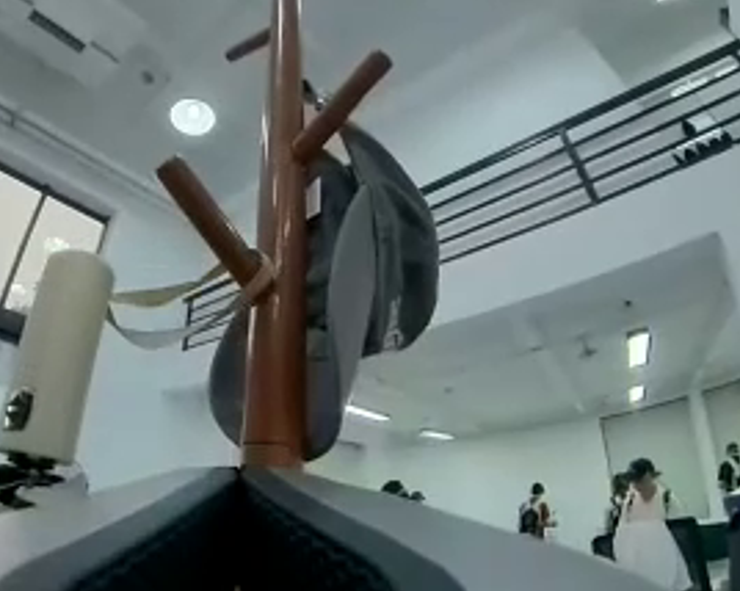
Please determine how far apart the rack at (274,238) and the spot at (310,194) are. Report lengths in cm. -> 5 centimeters
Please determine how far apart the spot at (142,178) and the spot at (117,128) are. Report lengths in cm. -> 66 centimeters
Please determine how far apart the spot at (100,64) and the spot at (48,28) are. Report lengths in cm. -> 69 centimeters
